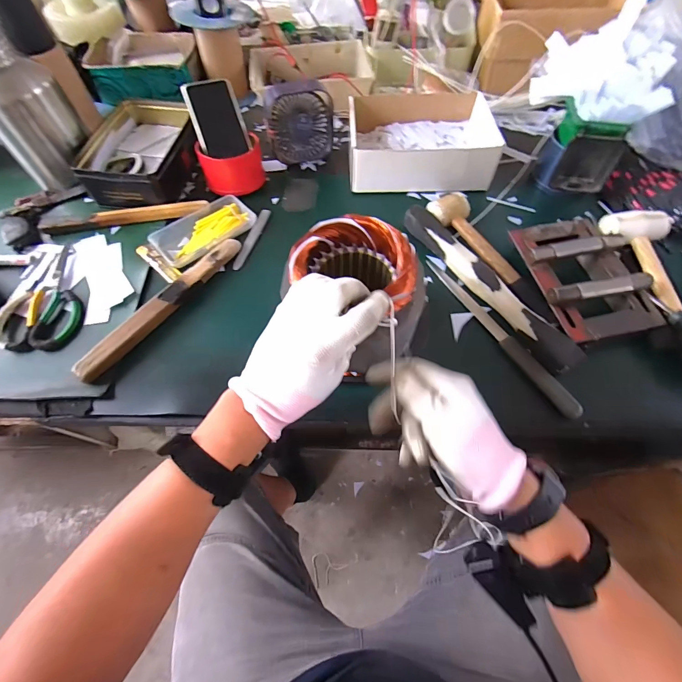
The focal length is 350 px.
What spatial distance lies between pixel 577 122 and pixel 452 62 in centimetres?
39.4

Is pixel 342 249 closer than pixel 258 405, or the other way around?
pixel 258 405

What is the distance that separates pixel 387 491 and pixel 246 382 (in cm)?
91.9

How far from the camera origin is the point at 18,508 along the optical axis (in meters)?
1.085

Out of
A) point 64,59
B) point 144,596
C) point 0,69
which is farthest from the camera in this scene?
point 64,59

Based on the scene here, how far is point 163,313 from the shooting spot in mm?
486

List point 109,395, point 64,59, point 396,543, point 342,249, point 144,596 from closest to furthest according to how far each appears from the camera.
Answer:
point 144,596, point 342,249, point 109,395, point 64,59, point 396,543

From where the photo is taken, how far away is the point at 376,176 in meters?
0.598

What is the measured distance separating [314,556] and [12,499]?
964 mm

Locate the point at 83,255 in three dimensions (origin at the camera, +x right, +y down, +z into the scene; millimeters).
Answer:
(-402, -133, 551)

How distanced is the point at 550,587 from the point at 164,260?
1.935 feet

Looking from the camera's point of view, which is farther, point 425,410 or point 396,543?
point 396,543

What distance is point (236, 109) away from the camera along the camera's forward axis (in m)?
0.603

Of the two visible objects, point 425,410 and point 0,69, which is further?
point 0,69

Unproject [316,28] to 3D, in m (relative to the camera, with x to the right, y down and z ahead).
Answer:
(-0.057, -0.729, 0.823)

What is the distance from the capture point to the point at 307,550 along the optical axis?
1.025 metres

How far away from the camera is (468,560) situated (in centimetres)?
31.1

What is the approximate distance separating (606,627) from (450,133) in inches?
28.59

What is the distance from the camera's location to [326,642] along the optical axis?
444mm

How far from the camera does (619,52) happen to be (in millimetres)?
482

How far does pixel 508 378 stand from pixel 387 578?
0.814 m

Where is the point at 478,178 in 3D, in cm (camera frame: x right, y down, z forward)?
(23.2, -27.5, 59.5)

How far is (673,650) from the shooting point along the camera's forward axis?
250mm
